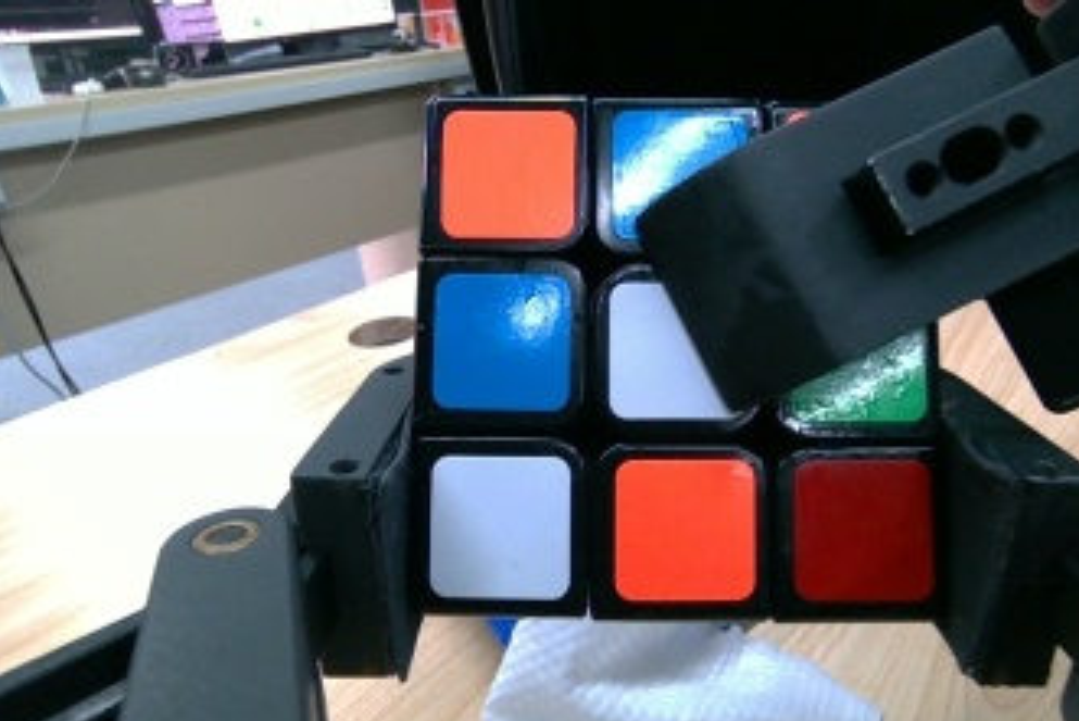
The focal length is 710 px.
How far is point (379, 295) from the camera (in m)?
0.528
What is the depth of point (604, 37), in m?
1.370
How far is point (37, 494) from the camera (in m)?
0.333
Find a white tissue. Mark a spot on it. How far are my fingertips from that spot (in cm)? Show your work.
Where the fingertips would meet: pixel (645, 403), depth ~ 11.2 cm
White tissue: pixel (653, 703), depth ~ 18.8 cm
Ahead = object depth - fingertip depth = 18.8 - 11.2 = 7.6 cm
Right of the fingertips ~ 0.9 cm
Down from the fingertips ~ 8.1 cm
Straight-line distance = sqrt(ahead**2 + right**2 + down**2) = sqrt(7.6**2 + 0.9**2 + 8.1**2) = 11.1 cm
